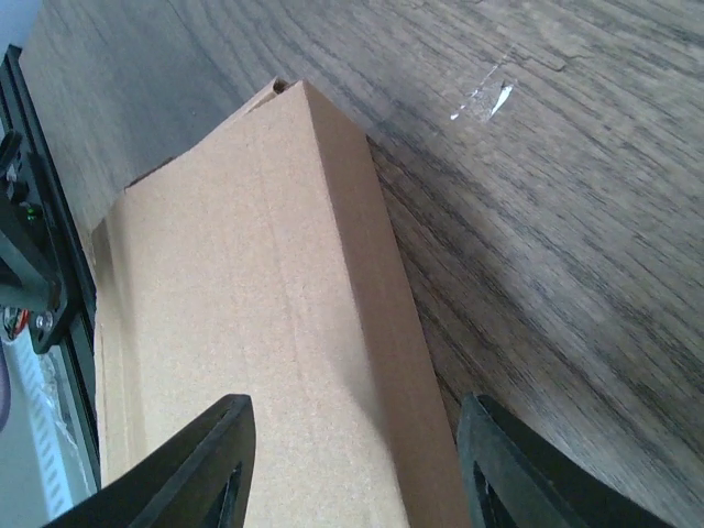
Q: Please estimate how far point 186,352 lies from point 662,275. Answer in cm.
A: About 15.2 centimeters.
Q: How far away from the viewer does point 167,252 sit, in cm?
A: Roughly 16.4 centimeters.
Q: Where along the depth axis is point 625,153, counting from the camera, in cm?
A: The depth is 12.8 centimeters.
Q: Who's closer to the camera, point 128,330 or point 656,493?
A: Point 656,493 is closest.
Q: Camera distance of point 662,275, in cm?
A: 11.9 centimeters from the camera.
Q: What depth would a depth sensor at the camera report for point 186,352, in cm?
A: Approximately 15.2 centimeters.
